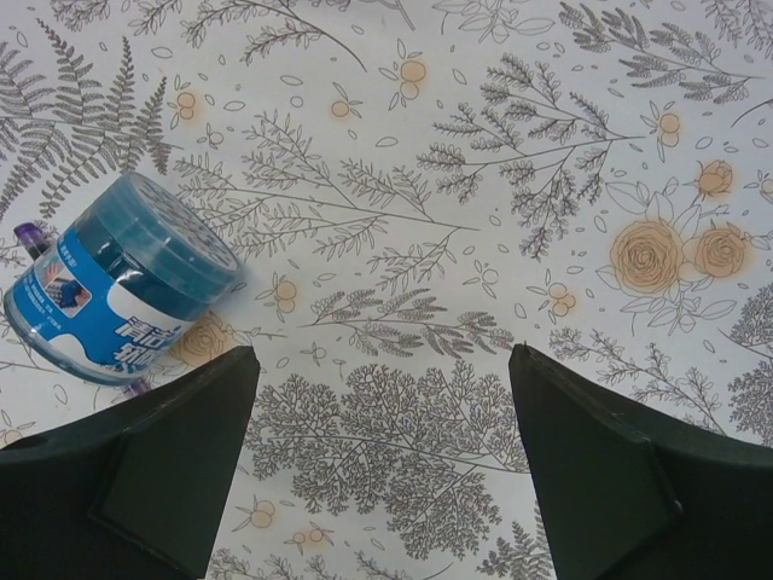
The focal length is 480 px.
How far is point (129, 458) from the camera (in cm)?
7.7
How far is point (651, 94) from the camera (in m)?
0.249
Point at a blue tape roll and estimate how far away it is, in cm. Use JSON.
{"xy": [121, 278], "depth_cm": 17.9}
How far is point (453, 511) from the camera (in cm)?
25.2
